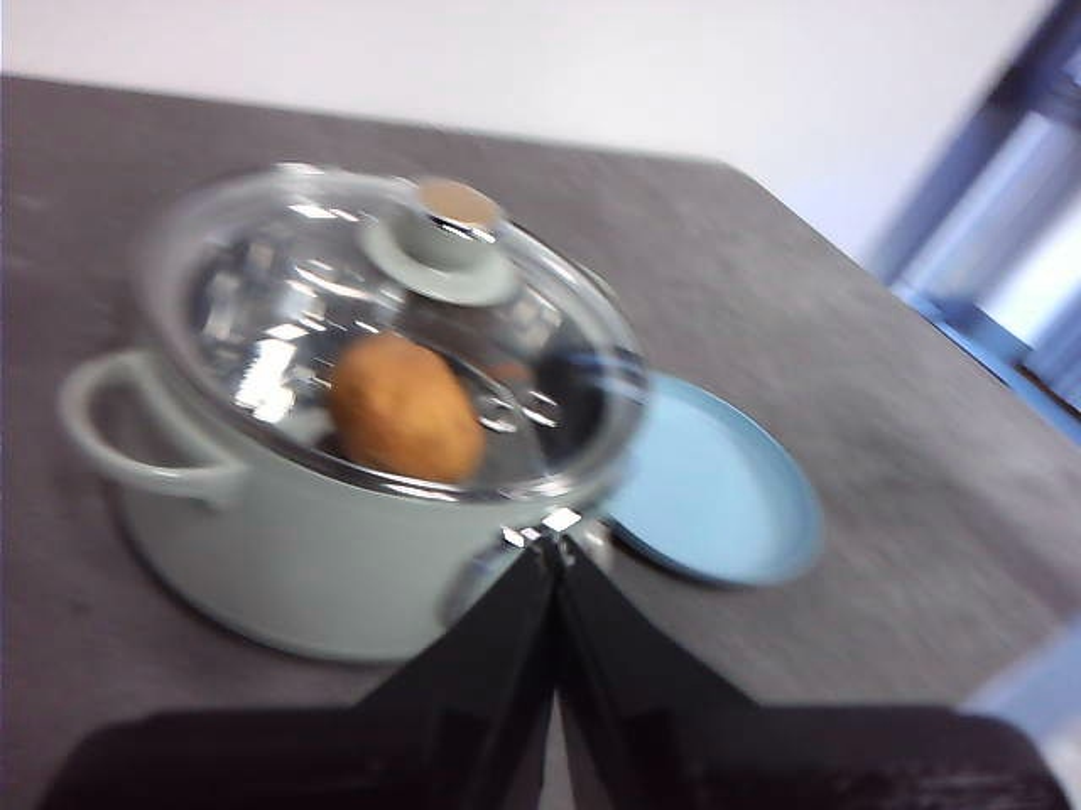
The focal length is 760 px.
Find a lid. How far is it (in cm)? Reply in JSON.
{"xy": [429, 274], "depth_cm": 32.9}
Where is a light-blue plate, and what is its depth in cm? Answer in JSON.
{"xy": [711, 502], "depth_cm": 55.4}
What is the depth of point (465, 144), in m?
0.894
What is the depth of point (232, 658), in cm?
34.7
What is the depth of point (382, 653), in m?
0.336
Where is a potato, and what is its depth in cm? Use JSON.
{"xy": [402, 414], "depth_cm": 36.5}
